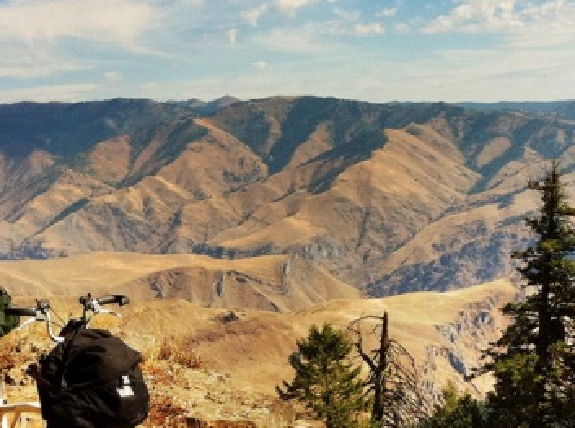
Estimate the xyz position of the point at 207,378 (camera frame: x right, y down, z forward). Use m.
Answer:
(-1.65, 3.46, 13.49)

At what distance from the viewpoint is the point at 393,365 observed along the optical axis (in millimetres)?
24908

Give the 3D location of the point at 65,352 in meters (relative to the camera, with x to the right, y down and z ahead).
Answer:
(-1.94, 1.22, 5.70)

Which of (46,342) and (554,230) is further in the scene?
(554,230)

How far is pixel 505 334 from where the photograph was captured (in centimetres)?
2492

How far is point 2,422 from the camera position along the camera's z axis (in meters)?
7.26

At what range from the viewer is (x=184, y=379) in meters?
13.0

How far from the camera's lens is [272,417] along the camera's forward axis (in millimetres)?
11097

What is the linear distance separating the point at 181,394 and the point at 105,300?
492 centimetres

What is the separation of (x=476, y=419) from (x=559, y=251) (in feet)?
69.3

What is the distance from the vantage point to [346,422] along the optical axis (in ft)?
109

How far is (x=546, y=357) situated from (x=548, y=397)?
1582mm

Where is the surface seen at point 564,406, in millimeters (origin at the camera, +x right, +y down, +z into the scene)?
(10392, 7202, 23597)

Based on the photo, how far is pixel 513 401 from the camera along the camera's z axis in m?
24.5

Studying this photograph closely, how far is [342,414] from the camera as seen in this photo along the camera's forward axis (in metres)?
34.1

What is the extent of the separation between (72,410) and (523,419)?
22.8 m

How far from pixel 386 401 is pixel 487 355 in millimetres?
5472

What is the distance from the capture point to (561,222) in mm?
24794

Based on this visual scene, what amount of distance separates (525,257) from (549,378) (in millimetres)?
4561

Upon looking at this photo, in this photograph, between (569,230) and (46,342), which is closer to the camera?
(46,342)
